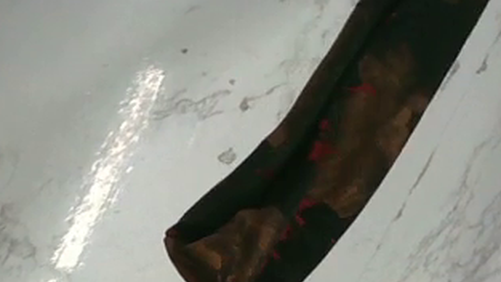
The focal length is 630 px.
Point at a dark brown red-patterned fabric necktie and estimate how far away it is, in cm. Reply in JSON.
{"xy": [276, 217], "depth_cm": 15.7}
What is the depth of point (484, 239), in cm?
53.0
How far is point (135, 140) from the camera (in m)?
0.255
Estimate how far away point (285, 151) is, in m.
0.161
